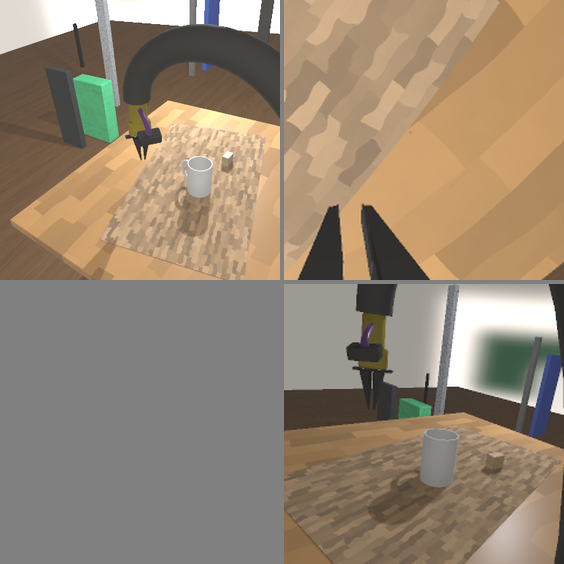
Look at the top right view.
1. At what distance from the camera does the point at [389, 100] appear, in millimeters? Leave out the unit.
251
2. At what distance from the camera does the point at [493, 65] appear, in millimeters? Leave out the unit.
262
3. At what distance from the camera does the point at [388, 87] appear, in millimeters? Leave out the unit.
248
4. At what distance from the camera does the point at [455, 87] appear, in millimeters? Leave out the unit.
261
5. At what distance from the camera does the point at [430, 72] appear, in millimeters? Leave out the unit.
251
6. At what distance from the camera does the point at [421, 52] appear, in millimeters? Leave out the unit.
244
